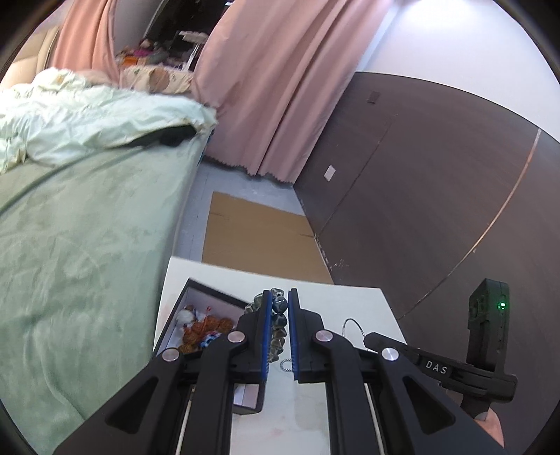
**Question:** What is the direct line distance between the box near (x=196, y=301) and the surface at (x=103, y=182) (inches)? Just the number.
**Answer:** 14.0

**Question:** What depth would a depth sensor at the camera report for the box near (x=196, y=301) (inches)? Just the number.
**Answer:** 9.2

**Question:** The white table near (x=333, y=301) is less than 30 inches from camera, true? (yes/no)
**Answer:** Yes

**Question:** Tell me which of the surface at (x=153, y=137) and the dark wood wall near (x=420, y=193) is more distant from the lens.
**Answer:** dark wood wall near (x=420, y=193)

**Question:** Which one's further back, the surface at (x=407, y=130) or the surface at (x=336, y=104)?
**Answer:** surface at (x=336, y=104)

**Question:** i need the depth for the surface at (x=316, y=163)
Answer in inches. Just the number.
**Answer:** 63.1

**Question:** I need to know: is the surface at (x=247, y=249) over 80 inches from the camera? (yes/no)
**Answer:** No

